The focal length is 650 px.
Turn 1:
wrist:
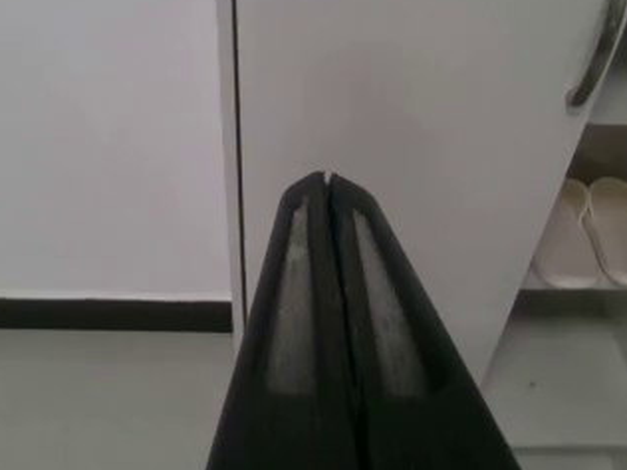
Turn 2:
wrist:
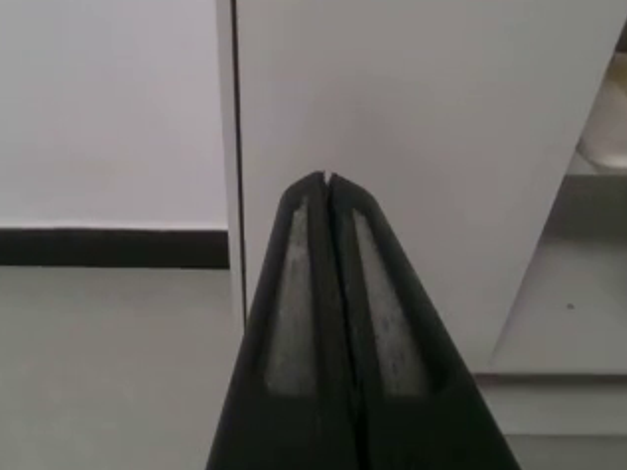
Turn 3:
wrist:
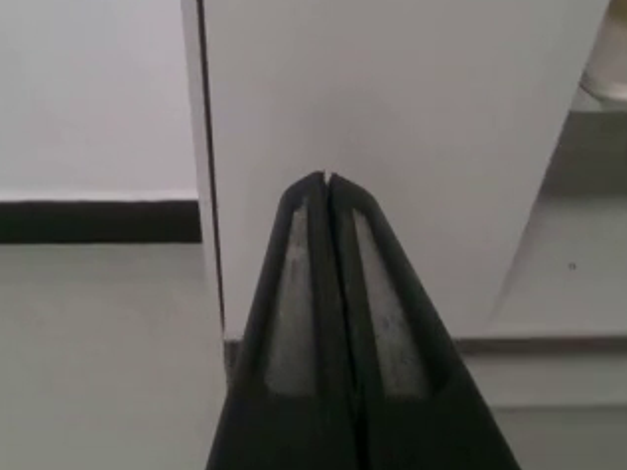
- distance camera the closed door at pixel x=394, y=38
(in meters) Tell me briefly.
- The depth is 0.443 metres.
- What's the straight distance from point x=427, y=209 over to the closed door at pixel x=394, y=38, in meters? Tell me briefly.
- Around 0.167 metres.
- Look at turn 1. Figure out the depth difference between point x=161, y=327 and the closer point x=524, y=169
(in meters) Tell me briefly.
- It's 0.585 metres farther away.
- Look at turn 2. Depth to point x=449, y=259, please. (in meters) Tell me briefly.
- Point x=449, y=259 sits about 0.623 metres away.
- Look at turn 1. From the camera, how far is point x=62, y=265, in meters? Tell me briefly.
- Close to 1.026 metres.
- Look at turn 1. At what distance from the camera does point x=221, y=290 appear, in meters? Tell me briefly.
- It's roughly 1.084 metres from the lens.
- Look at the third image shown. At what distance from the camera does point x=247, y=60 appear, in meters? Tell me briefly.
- Its depth is about 0.439 metres.
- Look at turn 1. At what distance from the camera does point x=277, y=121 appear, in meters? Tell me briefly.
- That's 0.485 metres.
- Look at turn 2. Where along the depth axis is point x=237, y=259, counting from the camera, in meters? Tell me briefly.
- I'd estimate 0.588 metres.
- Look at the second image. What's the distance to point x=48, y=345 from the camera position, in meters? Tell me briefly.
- It's roughly 0.916 metres from the lens.
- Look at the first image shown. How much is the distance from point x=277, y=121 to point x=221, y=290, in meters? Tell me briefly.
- 0.638 metres or so.
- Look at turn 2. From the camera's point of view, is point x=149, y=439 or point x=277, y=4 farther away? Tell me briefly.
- That's point x=149, y=439.
